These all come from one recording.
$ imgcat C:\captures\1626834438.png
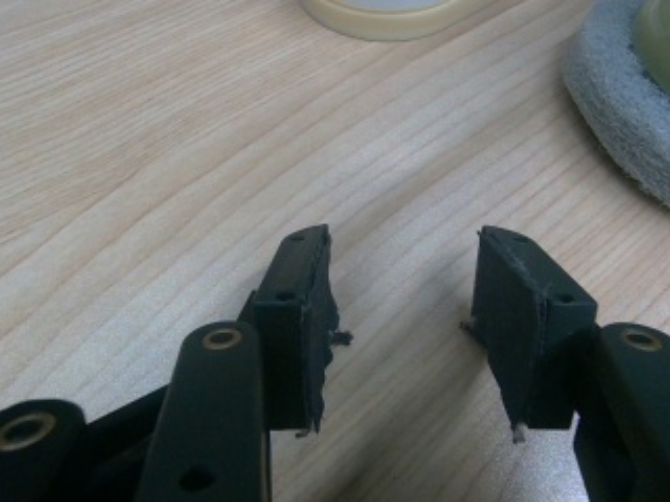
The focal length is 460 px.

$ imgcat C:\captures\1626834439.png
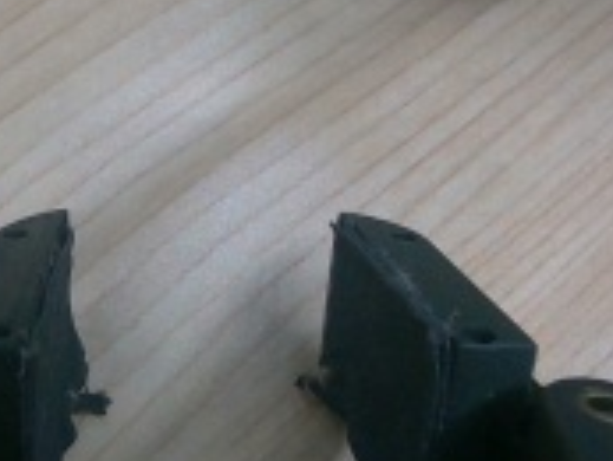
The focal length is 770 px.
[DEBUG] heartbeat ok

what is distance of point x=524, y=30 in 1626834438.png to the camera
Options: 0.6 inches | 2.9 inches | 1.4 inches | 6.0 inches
6.0 inches
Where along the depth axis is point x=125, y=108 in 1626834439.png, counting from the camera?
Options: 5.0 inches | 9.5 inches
5.0 inches
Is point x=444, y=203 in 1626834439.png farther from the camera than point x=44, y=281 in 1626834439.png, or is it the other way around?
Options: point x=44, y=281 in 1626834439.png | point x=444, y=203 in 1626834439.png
point x=444, y=203 in 1626834439.png
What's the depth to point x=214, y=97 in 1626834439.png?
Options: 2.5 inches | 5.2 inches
5.2 inches
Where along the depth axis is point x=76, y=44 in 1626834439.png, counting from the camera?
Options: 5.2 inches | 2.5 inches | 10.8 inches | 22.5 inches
5.2 inches
